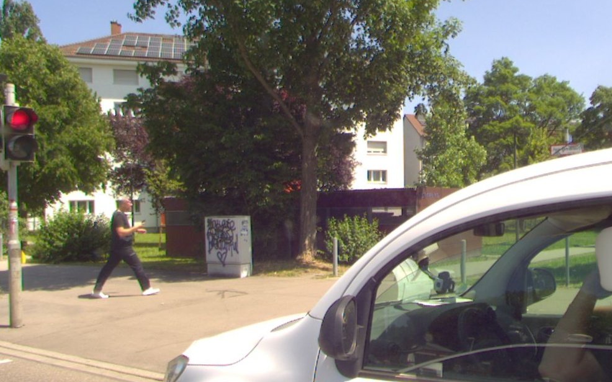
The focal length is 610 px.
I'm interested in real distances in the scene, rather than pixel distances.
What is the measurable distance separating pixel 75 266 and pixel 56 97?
15199 millimetres

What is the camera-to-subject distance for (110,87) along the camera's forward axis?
54048 mm

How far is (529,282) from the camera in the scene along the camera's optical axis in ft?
10.6

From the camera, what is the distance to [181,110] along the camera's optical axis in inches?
634

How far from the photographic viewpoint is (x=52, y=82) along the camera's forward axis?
101ft

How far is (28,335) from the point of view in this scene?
27.7 ft

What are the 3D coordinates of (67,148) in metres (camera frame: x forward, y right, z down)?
(30.57, -11.15, -1.91)

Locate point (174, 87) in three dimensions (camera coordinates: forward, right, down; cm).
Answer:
(1719, -349, -267)

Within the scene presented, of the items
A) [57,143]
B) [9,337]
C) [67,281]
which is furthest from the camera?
[57,143]

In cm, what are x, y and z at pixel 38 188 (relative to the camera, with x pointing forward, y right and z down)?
(3232, -1318, -5)

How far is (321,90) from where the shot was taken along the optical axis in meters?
16.0

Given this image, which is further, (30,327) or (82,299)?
(82,299)

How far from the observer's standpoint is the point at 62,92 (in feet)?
103

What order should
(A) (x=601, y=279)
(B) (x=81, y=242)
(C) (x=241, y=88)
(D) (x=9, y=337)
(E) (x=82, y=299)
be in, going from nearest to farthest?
(A) (x=601, y=279), (D) (x=9, y=337), (E) (x=82, y=299), (C) (x=241, y=88), (B) (x=81, y=242)

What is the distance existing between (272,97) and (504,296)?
13445 millimetres

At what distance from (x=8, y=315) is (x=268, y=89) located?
8.13 meters

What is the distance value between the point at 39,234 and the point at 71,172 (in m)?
10.3

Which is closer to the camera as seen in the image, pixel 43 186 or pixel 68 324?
pixel 68 324

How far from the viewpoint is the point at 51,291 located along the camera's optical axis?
41.2 ft

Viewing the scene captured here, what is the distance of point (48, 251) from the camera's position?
20.6 m

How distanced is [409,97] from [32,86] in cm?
2065

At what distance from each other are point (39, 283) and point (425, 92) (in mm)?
11929
